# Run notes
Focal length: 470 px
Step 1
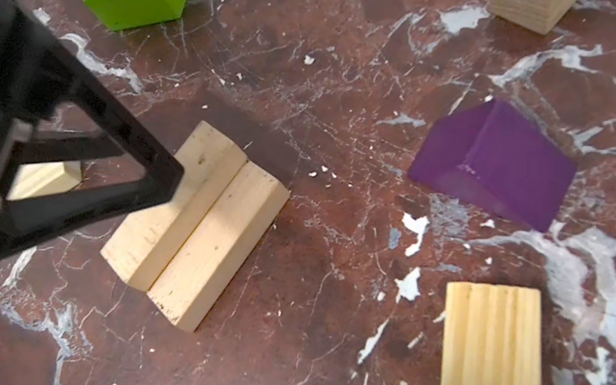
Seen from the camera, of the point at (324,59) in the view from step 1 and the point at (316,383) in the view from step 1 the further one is the point at (324,59) in the view from step 1.
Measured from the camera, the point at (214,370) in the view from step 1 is 7.9 in away.
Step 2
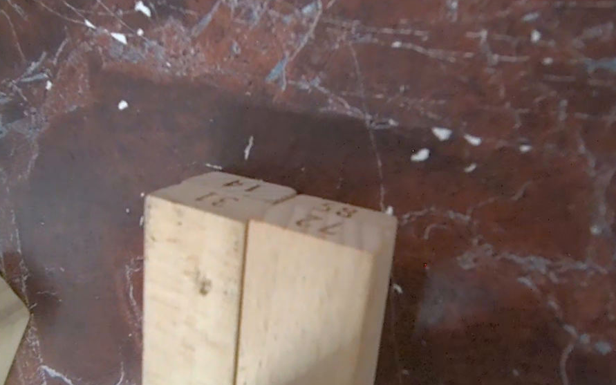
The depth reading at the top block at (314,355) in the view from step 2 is 3.4 in.
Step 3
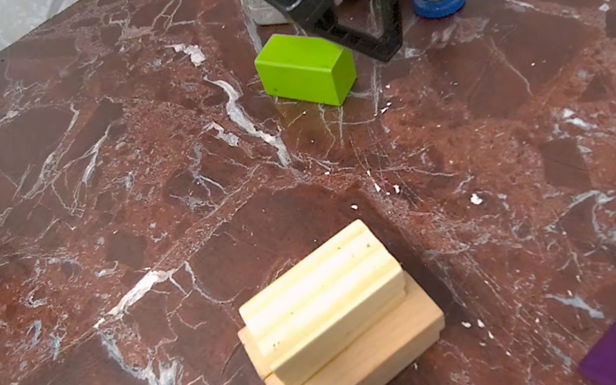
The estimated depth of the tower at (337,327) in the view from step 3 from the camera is 6.9 in.
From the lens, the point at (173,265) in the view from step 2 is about 3.8 in away.
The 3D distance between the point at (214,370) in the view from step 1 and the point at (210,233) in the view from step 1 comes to 2.2 in.
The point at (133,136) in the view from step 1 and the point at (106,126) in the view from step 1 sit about 0.5 in from each other.
